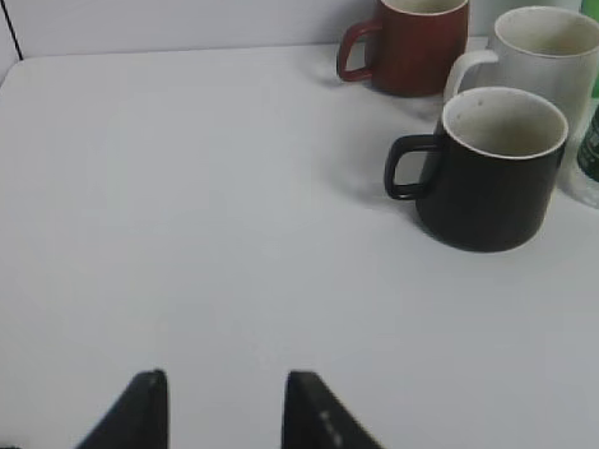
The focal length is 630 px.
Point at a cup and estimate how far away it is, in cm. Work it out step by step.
Position in the image: (482, 194)
Opposite edges: (451, 244), (493, 87)
Size in the image = sqrt((493 - 451)^2 + (244 - 87)^2) = 163 px
Actual size: about 11.6 cm
Depth = focal length * actual size / size in the image = 630 * 11.6 / 163 = 44.8 cm
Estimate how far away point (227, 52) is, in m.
0.68
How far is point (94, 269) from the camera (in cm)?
47.2
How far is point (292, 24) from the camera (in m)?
0.66
